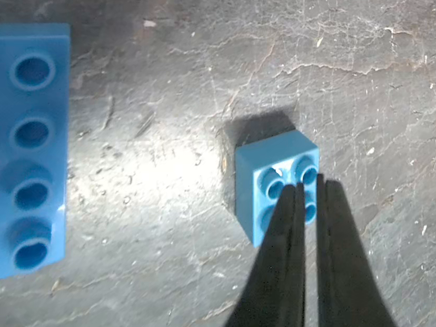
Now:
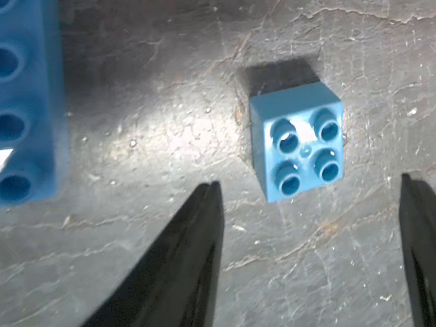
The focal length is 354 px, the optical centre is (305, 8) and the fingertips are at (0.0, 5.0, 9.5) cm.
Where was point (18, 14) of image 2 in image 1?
[52, 88]
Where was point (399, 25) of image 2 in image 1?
[361, 76]
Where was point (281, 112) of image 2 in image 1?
[268, 161]
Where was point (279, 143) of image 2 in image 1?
[268, 190]
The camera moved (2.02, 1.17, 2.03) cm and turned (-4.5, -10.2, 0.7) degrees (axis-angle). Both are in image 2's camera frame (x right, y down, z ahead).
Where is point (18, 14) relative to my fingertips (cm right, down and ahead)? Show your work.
Same point in image 1: (52, 88)
Lens distortion: small
Without the rotation = (52, 88) rotated by (4.5, 10.2, -0.7) degrees = (141, 55)
Parallax in x = 141 - 18 = 123 px
Pixels from centre = 141 - 305 = -164 px
Depth = (focal length · move right - pixels from centre · move ahead) / parallax = (354 · 2.02 - (-164) · 2.03) / 123 = (715.08 - (-332.92)) / 123 = 1048 / 123 = 8.5 cm
Right of the camera = (x - centre x) · depth / focal length = (18 - 305) · 8.5 / 354 = -6.9 cm
Down from the camera = (y - centre y) · depth / focal length = (14 - 8) · 8.5 / 354 = 0.1 cm
From the fingertips = (right, down, depth) - fingertips = (-6.9, 0.1, 8.5) - (0.0, 5.0, 9.5) = (-6.9, -4.9, -1.0) cm
Between the fingers? no
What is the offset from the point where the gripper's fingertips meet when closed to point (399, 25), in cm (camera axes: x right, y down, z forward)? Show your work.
Same point in image 1: (361, 76)
Lens distortion: small
Without the rotation = (361, 76) rotated by (4.5, 10.2, -0.7) degrees = (428, 49)
Parallax in x = 428 - 399 = 29 px
Pixels from centre = 428 - 305 = 123 px
Depth = (focal length · move right - pixels from centre · move ahead) / parallax = (354 · 2.02 - 123 · 2.03) / 29 = (715.08 - 249.69) / 29 = 465.39 / 29 = 16.0 cm
Right of the camera = (x - centre x) · depth / focal length = (399 - 305) · 16.0 / 354 = 4.2 cm
Down from the camera = (y - centre y) · depth / focal length = (25 - 8) · 16.0 / 354 = 0.8 cm
From the fingertips = (right, down, depth) - fingertips = (4.2, 0.8, 16.0) - (0.0, 5.0, 9.5) = (4.2, -4.2, 6.5) cm
Between the fingers? no
